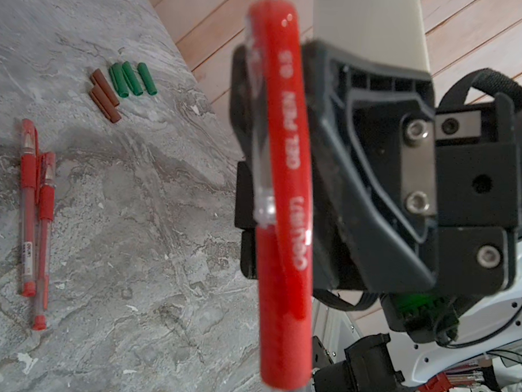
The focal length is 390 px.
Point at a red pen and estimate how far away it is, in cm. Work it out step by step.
Pixel: (49, 155)
Opposite edges: (41, 330), (48, 152)
Size in the image = √((48 - 41)² + (330 - 152)²) = 178 px
Actual size ≈ 14.8 cm
Distance from the camera = focal length × actual size / size in the image = 390 × 14.8 / 178 = 32.4 cm
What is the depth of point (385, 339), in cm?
51.3
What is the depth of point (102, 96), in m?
0.435
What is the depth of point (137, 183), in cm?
43.8
